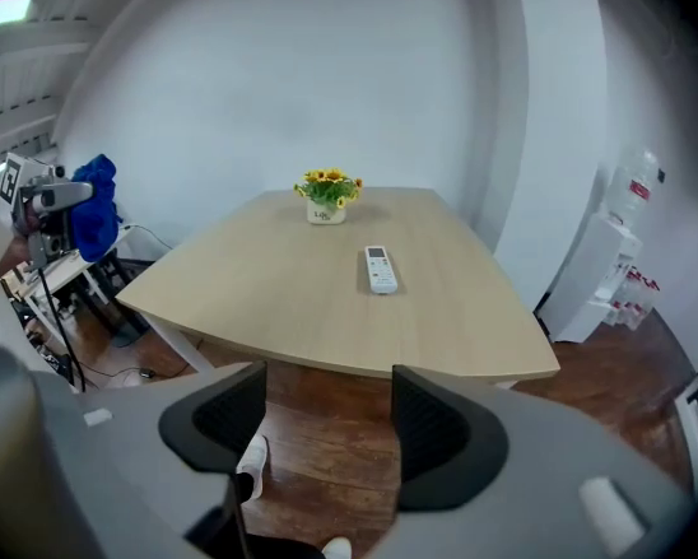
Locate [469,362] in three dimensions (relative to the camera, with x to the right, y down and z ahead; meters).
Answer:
(0.151, 0.103, 0.211)

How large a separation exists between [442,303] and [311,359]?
21.8 cm

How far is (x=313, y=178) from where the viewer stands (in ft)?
1.71

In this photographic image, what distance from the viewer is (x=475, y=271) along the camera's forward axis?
1.175 feet

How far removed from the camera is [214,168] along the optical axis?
976 millimetres

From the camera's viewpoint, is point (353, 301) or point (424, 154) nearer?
point (353, 301)

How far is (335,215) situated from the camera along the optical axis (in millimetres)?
574

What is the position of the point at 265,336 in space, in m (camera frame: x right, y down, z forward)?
(-0.119, 0.083, 0.255)

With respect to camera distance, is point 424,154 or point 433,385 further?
point 424,154

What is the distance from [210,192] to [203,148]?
0.31m

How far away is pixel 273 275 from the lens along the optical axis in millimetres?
377

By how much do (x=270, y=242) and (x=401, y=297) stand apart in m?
0.38

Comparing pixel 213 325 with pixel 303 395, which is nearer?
pixel 213 325

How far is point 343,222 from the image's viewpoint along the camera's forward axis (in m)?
0.60

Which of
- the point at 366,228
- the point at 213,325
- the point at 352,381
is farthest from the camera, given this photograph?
the point at 352,381

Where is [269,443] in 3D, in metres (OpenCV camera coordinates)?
(-0.319, 0.692, 0.621)

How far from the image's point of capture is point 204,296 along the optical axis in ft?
1.07

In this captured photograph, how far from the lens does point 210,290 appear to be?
1.114 ft

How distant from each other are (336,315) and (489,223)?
1.02m

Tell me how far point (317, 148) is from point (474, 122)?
2.690 feet

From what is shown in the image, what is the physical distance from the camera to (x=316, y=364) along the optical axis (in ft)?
0.75

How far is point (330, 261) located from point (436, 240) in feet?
0.93

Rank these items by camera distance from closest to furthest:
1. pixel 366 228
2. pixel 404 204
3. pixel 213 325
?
pixel 213 325 → pixel 366 228 → pixel 404 204
